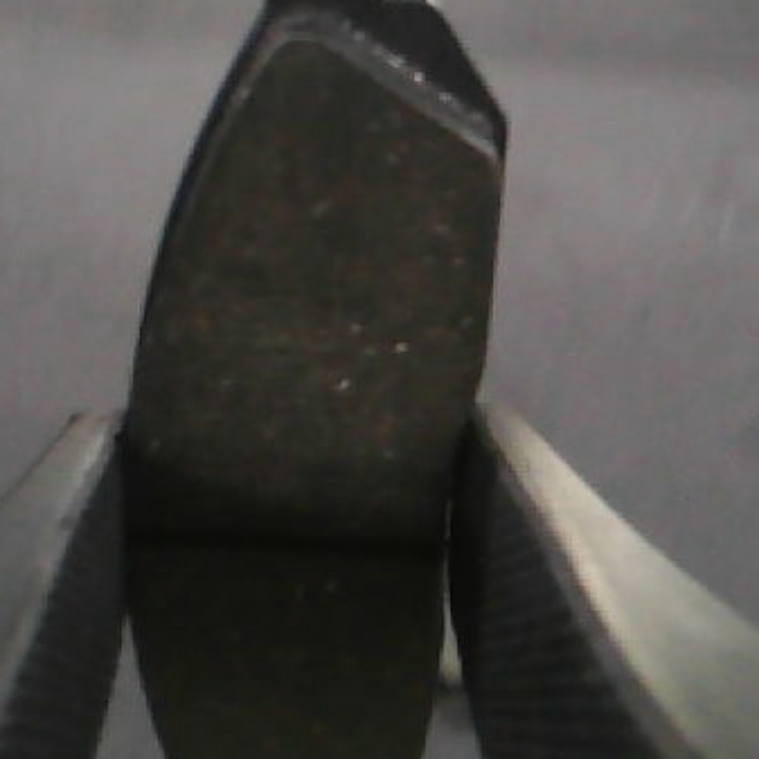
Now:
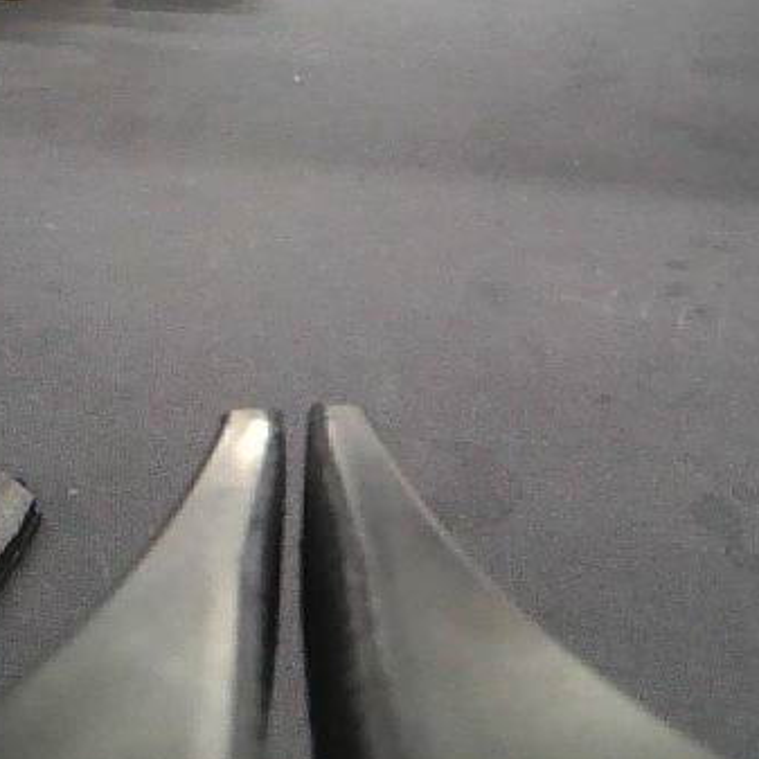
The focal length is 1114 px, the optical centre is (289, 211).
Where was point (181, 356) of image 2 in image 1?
hidden
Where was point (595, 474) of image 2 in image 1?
[637, 398]
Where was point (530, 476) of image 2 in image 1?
[568, 401]
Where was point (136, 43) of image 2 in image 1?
out of view
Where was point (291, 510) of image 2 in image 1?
on the gripper
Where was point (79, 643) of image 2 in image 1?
on the gripper
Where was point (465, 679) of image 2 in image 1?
on the gripper
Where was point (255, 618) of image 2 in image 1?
on the gripper
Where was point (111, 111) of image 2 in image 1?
out of view
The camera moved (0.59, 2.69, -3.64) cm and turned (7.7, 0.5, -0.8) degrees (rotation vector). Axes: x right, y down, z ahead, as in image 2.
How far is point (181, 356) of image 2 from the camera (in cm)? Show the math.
Same point in image 1: hidden, so can't triangulate
Depth ≈ 56.2 cm
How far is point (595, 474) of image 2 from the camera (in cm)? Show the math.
Same point in image 1: (637, 398)
Lens distortion: small
Without the rotation = (637, 398) rotated by (-7.7, -0.5, 0.8) degrees = (634, 561)
Parallax in y = 561 − 474 = 87 px
Pixels from centre = 561 − 211 = 350 px
Depth = (focal length × move down − pixels from centre × move ahead) ÷ parallax = (1114 × 2.69 − 350 × (-3.64)) ÷ 87 = (2996.66 − (-1274)) ÷ 87 = 4270.66 ÷ 87 = 49.1 cm
